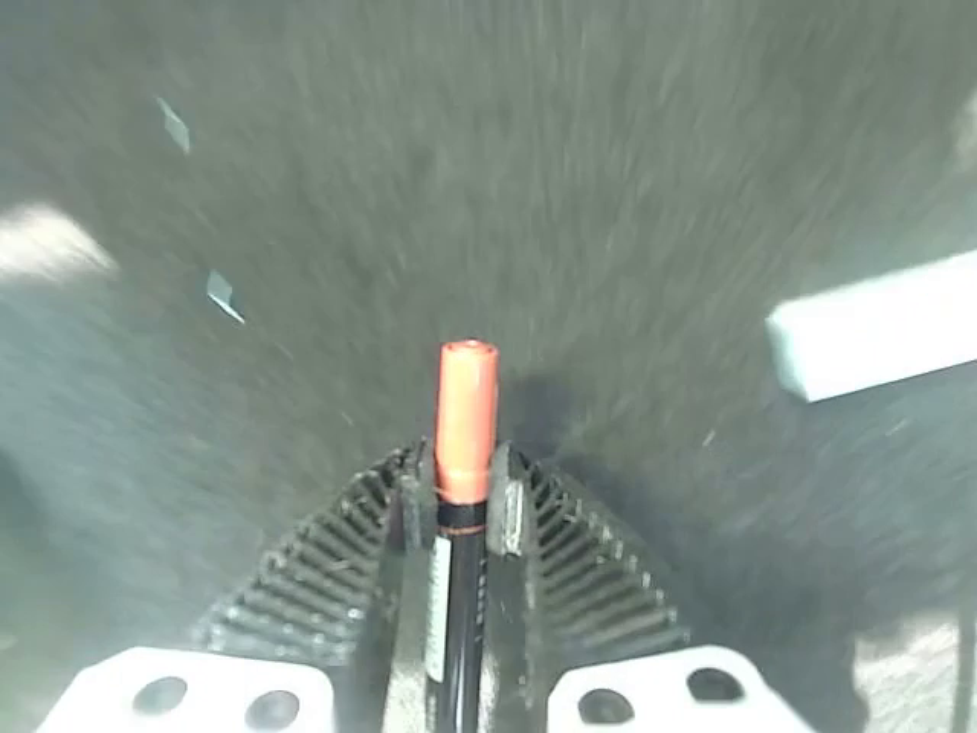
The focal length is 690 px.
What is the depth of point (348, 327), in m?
0.156
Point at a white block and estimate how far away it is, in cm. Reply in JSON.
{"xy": [880, 338], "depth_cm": 15.4}
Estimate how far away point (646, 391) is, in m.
0.155
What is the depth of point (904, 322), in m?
0.153
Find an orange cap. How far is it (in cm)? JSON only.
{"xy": [466, 399], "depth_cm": 12.8}
